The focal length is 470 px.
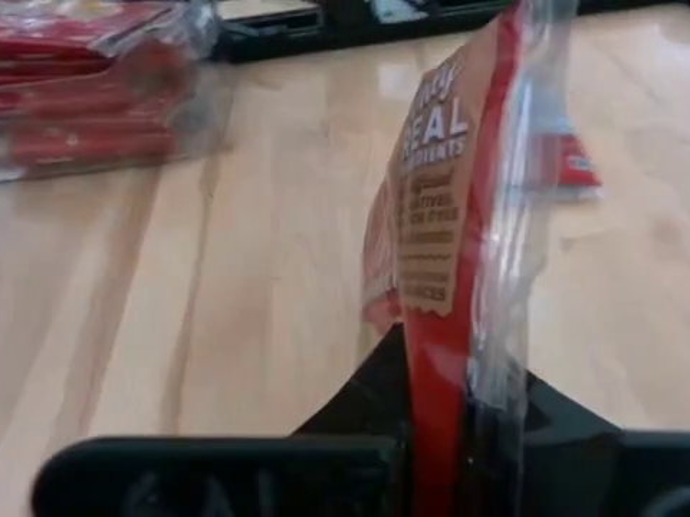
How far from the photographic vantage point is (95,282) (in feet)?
1.032

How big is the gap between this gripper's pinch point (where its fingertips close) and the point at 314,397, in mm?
147

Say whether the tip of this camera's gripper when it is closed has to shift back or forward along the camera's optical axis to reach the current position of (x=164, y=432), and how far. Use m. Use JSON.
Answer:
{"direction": "forward", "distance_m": 0.131}

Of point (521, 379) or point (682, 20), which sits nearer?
point (521, 379)

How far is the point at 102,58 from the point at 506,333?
38.0 centimetres

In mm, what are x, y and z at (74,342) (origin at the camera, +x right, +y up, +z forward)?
(-160, -50, 285)

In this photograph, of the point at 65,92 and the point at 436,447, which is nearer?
the point at 436,447

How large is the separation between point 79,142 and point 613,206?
405 millimetres

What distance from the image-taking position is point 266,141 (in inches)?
15.56

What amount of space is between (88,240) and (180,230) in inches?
2.66

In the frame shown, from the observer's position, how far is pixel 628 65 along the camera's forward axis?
0.404 meters

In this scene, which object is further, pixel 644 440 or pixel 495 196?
pixel 495 196

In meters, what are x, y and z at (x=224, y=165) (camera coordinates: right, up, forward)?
(-0.095, 0.074, 0.380)

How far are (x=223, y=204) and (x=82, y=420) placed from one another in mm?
166

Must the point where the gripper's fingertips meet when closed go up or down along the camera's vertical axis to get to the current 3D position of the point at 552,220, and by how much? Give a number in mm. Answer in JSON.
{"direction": "up", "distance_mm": 44}

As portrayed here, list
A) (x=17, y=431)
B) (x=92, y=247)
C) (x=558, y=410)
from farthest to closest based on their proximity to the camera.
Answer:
(x=92, y=247)
(x=17, y=431)
(x=558, y=410)

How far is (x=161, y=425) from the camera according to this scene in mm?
242

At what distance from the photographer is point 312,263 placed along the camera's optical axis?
0.983 ft

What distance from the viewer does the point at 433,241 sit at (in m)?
0.084

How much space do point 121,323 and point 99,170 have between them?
0.171m

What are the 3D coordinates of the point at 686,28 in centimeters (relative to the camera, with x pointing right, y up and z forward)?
(33.8, 22.8, 43.4)

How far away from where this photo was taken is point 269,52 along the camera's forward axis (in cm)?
48.7

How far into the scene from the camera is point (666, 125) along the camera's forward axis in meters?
0.344

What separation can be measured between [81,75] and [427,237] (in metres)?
0.368

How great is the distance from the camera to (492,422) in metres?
0.064

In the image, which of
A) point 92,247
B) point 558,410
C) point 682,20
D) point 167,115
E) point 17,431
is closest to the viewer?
point 558,410

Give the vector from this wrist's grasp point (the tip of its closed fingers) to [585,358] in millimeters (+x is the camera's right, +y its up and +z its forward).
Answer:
(108, -33, 124)
